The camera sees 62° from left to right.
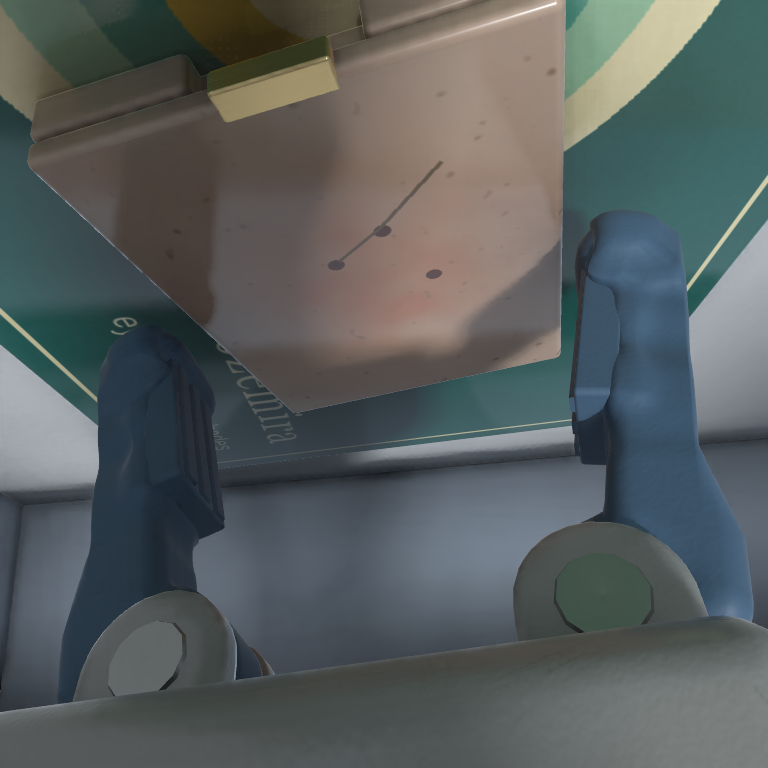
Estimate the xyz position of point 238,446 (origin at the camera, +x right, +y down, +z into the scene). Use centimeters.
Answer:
(-5.1, 2.2, 22.3)

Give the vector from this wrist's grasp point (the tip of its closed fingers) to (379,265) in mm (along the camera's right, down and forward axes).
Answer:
(0, -8, -8)

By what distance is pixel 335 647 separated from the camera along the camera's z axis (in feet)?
0.920

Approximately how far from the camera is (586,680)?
0.144 feet

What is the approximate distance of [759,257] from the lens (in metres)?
0.177

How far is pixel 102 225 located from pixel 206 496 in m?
0.044

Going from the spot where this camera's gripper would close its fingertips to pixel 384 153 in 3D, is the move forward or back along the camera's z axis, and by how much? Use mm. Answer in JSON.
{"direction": "back", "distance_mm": 32}

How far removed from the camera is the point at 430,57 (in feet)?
0.253

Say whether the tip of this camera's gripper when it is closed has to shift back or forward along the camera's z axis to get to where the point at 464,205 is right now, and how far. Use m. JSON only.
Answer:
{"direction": "back", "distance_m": 0.020}

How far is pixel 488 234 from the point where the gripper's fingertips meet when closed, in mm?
26

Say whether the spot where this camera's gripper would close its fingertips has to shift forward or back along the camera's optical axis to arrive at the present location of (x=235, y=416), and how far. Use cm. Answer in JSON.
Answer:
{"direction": "forward", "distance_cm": 7.7}

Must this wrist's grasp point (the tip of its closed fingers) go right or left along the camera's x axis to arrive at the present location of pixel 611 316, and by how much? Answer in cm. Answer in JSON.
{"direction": "right", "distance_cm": 3.4}

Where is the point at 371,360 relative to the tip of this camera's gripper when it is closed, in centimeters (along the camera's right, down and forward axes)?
(-0.2, 0.8, 2.6)

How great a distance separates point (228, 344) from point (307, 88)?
2.59 inches

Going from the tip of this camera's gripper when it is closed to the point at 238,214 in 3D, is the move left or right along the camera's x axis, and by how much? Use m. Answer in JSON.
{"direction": "left", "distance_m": 0.021}

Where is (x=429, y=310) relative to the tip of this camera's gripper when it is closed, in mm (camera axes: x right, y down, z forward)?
(10, -2, 9)

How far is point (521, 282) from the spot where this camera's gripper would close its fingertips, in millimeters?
29

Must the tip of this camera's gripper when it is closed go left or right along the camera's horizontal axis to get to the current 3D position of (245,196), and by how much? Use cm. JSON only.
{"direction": "left", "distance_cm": 2.0}

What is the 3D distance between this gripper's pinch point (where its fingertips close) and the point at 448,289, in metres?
0.015

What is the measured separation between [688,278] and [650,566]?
0.113 m
